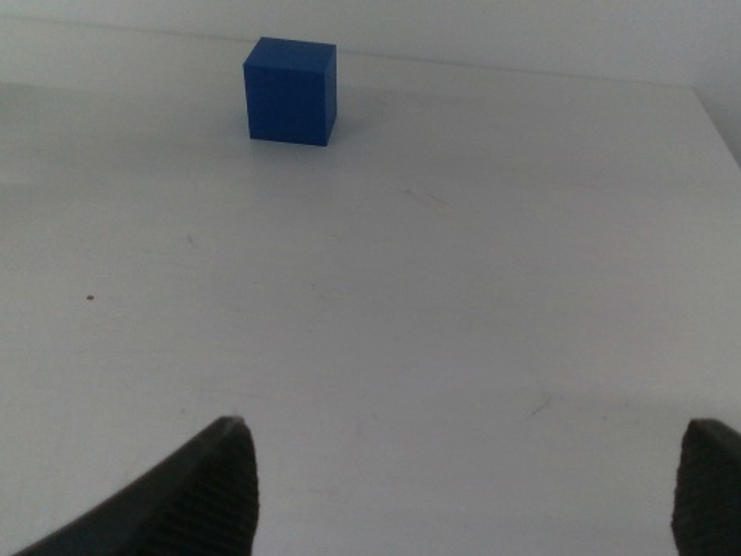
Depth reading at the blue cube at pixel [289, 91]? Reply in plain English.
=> 44.9 cm or so.
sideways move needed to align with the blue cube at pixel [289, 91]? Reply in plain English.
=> 9.9 cm to the left.
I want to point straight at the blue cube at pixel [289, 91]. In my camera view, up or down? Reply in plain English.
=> Move the hand up.
